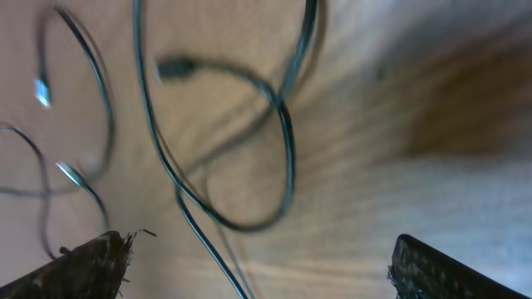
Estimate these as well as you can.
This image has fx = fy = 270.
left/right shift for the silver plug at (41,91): 27.9 cm left
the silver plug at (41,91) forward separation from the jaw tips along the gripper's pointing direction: 25.9 cm
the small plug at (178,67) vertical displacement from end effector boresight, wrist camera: 4.5 cm up
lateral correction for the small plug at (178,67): Left
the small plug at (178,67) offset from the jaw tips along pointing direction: 11.8 cm
